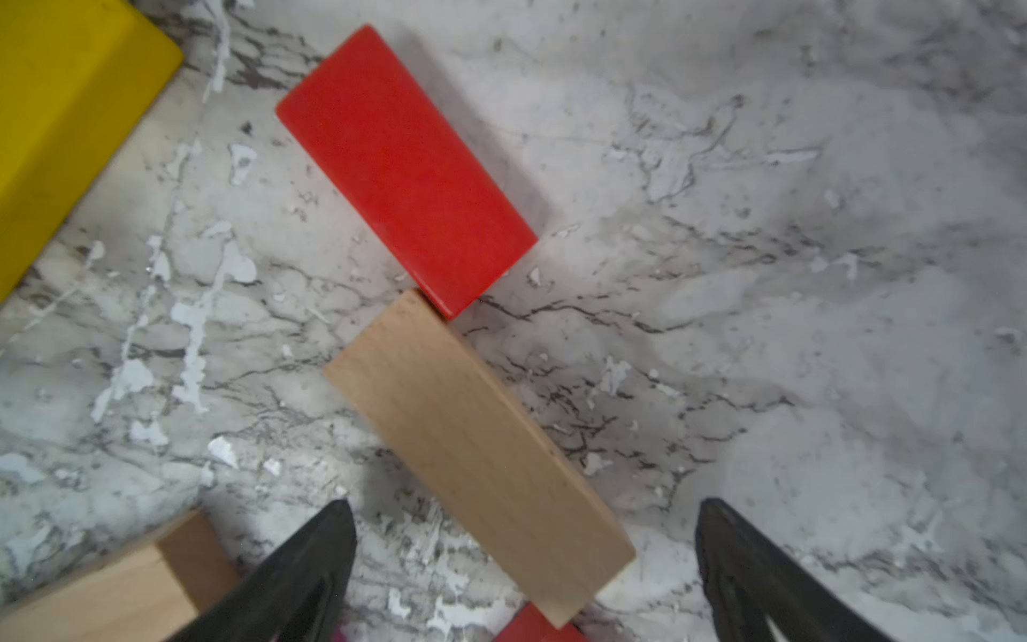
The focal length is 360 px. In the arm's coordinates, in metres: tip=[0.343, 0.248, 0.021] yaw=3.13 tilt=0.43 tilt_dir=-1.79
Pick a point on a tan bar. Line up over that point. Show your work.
Tan bar: pixel (477, 445)
Where the gripper would land: (518, 524)
Offset right in the image ≈ -0.011 m
Offset up in the image ≈ 0.022 m
Image right, in the arm's axes = (cos(yaw), sin(yaw)) = (cos(3.13), sin(3.13)) = (-1.000, 0.012)
Image up, in the arm's axes = (-sin(yaw), cos(yaw)) = (-0.012, -1.000)
Move = offset right × image right + offset up × image up = -0.011 × (-1.000, 0.012) + 0.022 × (-0.012, -1.000) = (0.011, -0.022) m
Goal = tip + move = (0.343, 0.248) + (0.011, -0.022) = (0.354, 0.226) m
Length of the move = √(0.011² + (-0.022)²) = 0.025 m
Lined up before the move (within 0.02 m)? 0.025 ≥ 0.02, so no
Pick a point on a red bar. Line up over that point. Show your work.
Red bar: pixel (405, 166)
Where the gripper would land: (518, 524)
Offset right in the image ≈ -0.028 m
Offset up in the image ≈ 0.084 m
Image right, in the arm's axes = (cos(yaw), sin(yaw)) = (cos(3.13), sin(3.13)) = (-1.000, 0.012)
Image up, in the arm's axes = (-sin(yaw), cos(yaw)) = (-0.012, -1.000)
Move = offset right × image right + offset up × image up = -0.028 × (-1.000, 0.012) + 0.084 × (-0.012, -1.000) = (0.027, -0.084) m
Goal = tip + move = (0.343, 0.248) + (0.027, -0.084) = (0.370, 0.164) m
Length of the move = √(0.027² + (-0.084)²) = 0.088 m
Lined up before the move (within 0.02 m)? 0.088 ≥ 0.02, so no
